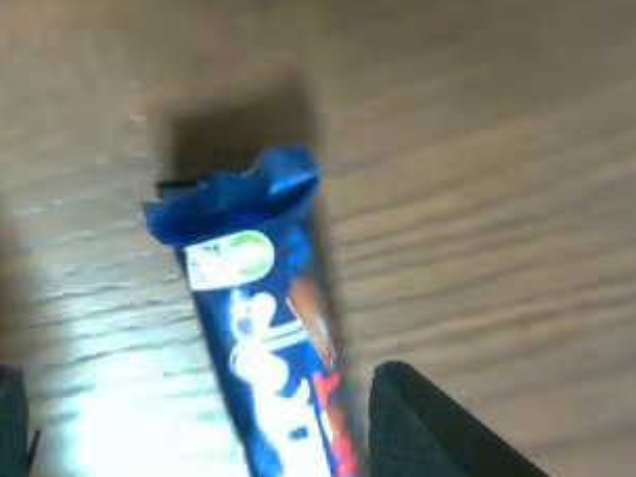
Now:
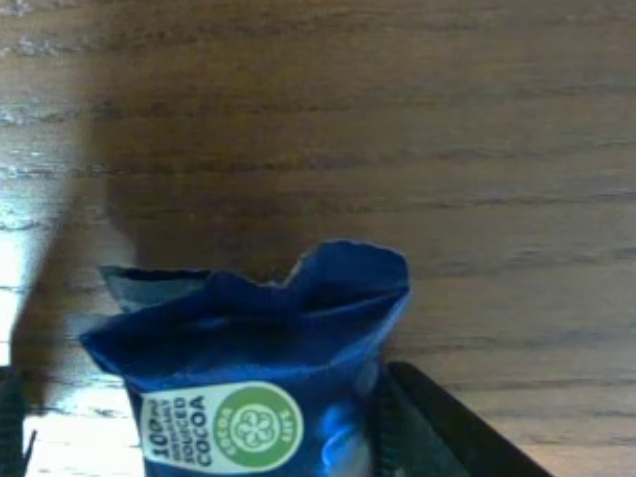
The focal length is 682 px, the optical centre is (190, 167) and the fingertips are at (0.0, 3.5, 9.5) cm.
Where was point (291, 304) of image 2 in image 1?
[258, 189]
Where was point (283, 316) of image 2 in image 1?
[254, 197]
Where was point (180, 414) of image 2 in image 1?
[208, 256]
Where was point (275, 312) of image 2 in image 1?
[249, 196]
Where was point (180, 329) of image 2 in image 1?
[202, 214]
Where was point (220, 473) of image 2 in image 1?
[234, 285]
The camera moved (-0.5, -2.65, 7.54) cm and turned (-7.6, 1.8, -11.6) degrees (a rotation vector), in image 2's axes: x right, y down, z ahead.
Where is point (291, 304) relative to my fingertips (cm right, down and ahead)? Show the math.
In image 1: (258, 189)
Lens distortion: small
Without the rotation = (258, 189) rotated by (7.6, -1.8, 11.6) degrees = (240, 110)
Parallax in y = 110 - 304 = -194 px
Pixels from centre = 110 - 167 = -57 px
Depth = (focal length · move down - pixels from centre · move ahead) / parallax = (682 · (-2.65) - (-57) · 7.54) / (-194) = (-1807.3 - (-429.78)) / (-194) = -1377.52 / (-194) = 7.1 cm
Right of the camera = (x - centre x) · depth / focal length = (291 - 190) · 7.1 / 682 = 1.1 cm
Down from the camera = (y - centre y) · depth / focal length = (304 - 167) · 7.1 / 682 = 1.4 cm
From the fingertips = (right, down, depth) - fingertips = (1.1, 1.4, 7.1) - (0.0, 3.5, 9.5) = (1.1, -2.1, -2.4) cm
Between the fingers? no
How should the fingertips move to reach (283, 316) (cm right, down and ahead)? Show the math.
In image 1: (254, 197)
Lens distortion: small
Without the rotation = (254, 197) rotated by (7.6, -1.8, 11.6) degrees = (234, 117)
Parallax in y = 117 - 316 = -199 px
Pixels from centre = 117 - 167 = -50 px
Depth = (focal length · move down - pixels from centre · move ahead) / parallax = (682 · (-2.65) - (-50) · 7.54) / (-199) = (-1807.3 - (-377)) / (-199) = -1430.3 / (-199) = 7.2 cm
Right of the camera = (x - centre x) · depth / focal length = (283 - 190) · 7.2 / 682 = 1.0 cm
Down from the camera = (y - centre y) · depth / focal length = (316 - 167) · 7.2 / 682 = 1.6 cm
From the fingertips = (right, down, depth) - fingertips = (1.0, 1.6, 7.2) - (0.0, 3.5, 9.5) = (1.0, -1.9, -2.3) cm
Between the fingers? no
